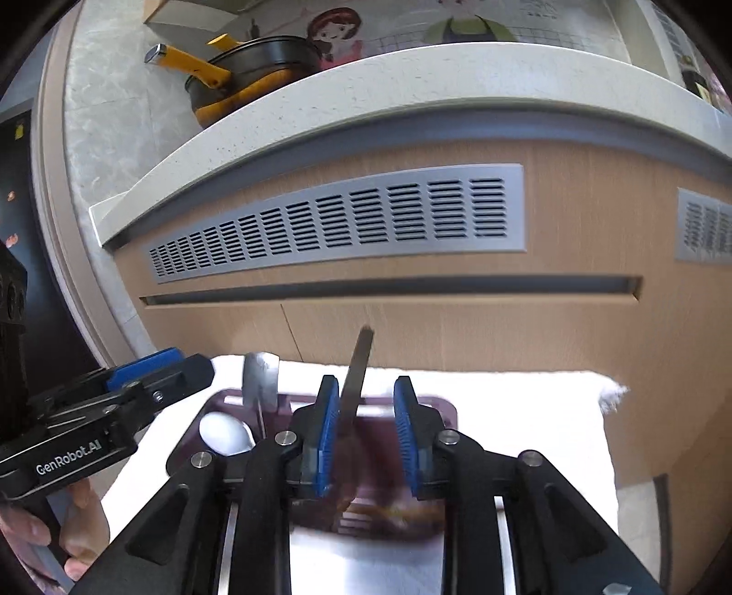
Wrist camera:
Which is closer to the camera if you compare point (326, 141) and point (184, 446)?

Point (184, 446).

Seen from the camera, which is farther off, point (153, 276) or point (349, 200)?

Point (153, 276).

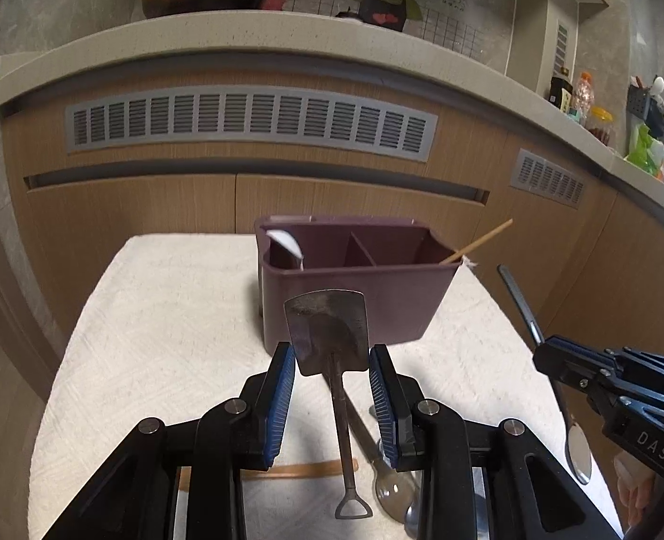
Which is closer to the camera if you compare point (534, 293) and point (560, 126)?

Point (560, 126).

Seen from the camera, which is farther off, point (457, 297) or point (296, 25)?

Point (457, 297).

